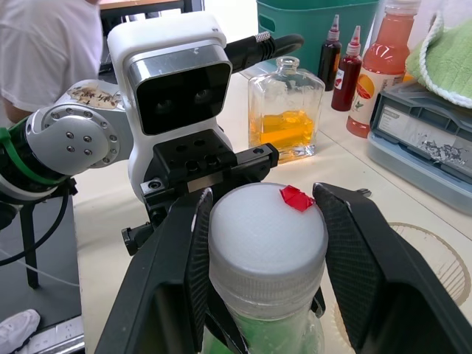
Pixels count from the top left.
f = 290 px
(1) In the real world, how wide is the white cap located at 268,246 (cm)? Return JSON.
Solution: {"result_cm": 3.3}
